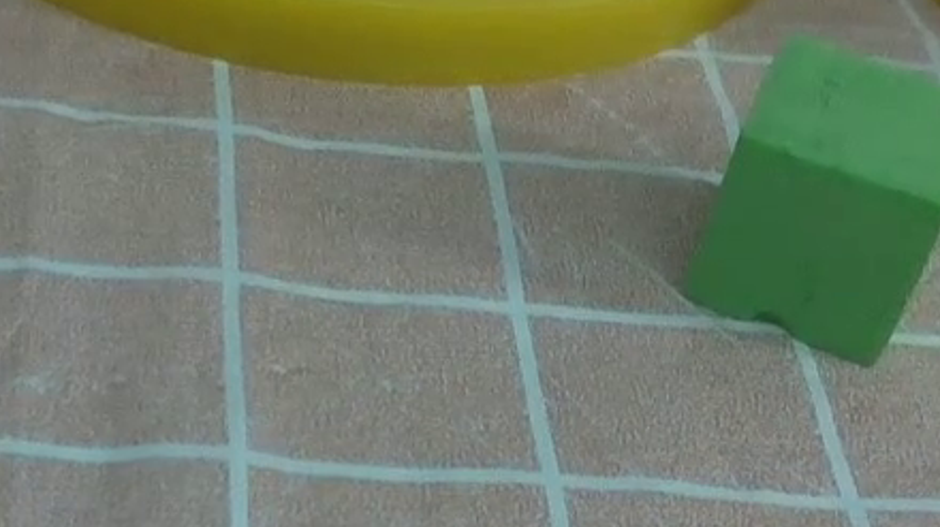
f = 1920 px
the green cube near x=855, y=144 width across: 3 centimetres
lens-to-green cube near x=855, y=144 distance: 31 centimetres
